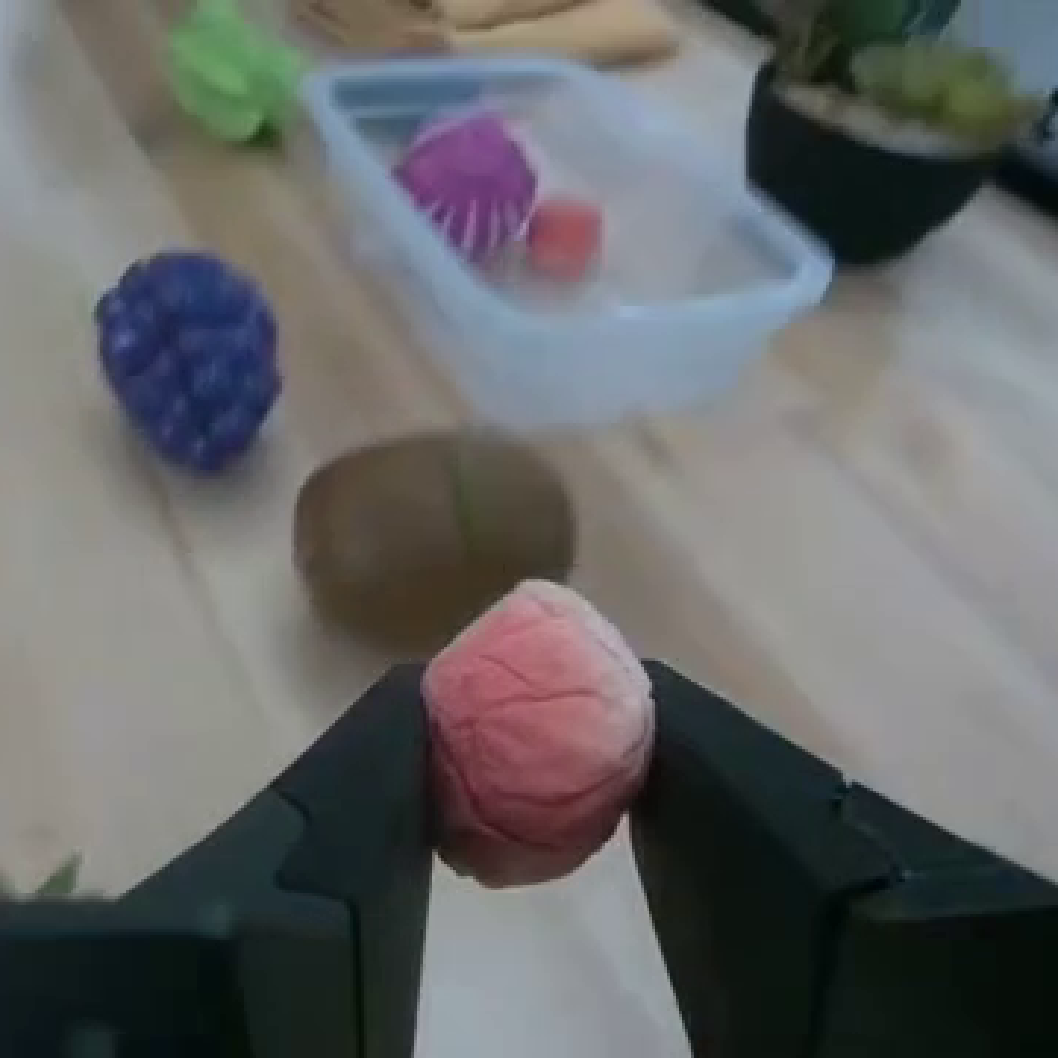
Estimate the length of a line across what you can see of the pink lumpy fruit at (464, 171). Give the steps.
Physical size: about 4.8 cm
Endpoints: (432, 127), (515, 238)
Size in the image = sqrt((515 - 432)^2 + (238 - 127)^2) = 139 px
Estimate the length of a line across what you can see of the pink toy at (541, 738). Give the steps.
Physical size: about 2.9 cm
Endpoints: (527, 583), (555, 878)
Size in the image = sqrt((555 - 527)^2 + (878 - 583)^2) = 296 px
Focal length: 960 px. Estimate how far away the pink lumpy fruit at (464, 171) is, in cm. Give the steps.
Distance = focal length * physical size / size in the image = 960 * 4.8 / 139 = 33.2 cm
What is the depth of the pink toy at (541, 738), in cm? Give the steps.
Distance = focal length * physical size / size in the image = 960 * 2.9 / 296 = 9.4 cm
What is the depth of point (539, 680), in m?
0.091
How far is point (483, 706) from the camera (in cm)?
9.1
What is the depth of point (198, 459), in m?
0.249
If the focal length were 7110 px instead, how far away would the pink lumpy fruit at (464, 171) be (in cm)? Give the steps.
Distance = focal length * physical size / size in the image = 7110 * 4.8 / 139 = 245.5 cm
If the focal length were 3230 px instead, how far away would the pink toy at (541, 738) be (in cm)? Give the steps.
Distance = focal length * physical size / size in the image = 3230 * 2.9 / 296 = 31.6 cm
